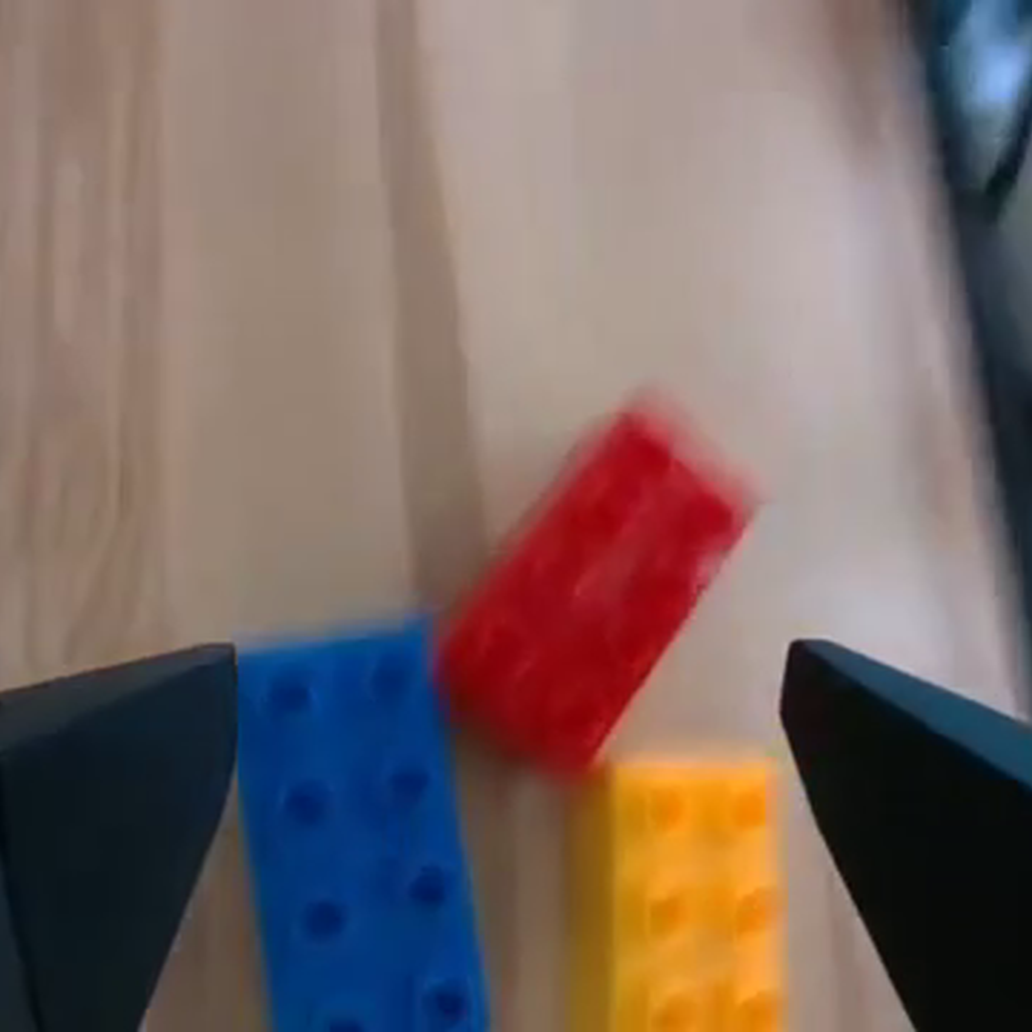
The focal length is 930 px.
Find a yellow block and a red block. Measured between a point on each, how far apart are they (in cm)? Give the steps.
Yellow block: pixel (680, 890), depth ≈ 15.0 cm
Red block: pixel (594, 586), depth ≈ 15.8 cm
Gap across the image ≈ 5.0 cm
Depth gap = 15.8 - 15.0 = 0.8 cm
Straight-line distance = √(gap across the image² + depth gap²) = √(5.0² + 0.8²) = 5.1 cm
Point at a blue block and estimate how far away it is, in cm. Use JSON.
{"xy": [359, 832], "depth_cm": 13.7}
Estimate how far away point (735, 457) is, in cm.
20.1
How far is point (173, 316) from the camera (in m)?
0.17
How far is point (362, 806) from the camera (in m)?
0.14
